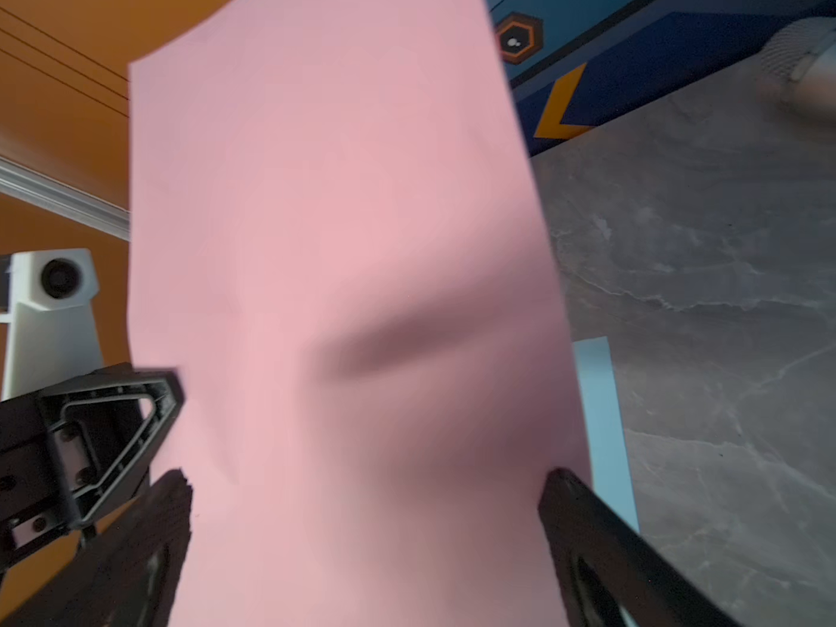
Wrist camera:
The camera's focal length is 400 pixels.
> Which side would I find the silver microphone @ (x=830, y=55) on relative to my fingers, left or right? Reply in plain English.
To grasp the silver microphone @ (x=830, y=55), the jaws have to slide right.
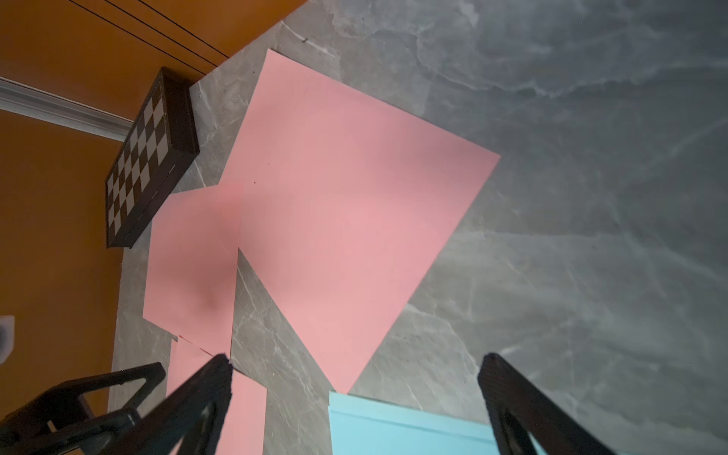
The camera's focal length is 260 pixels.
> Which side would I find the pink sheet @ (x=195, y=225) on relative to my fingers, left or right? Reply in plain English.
To grasp the pink sheet @ (x=195, y=225), the jaws have to slide left.
